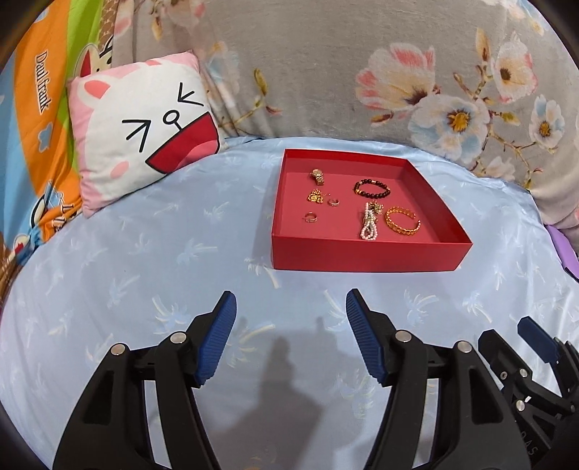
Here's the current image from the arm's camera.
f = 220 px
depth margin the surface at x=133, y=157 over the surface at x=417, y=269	3.7 inches
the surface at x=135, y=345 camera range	6.0 inches
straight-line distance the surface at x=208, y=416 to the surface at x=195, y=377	4.4 inches
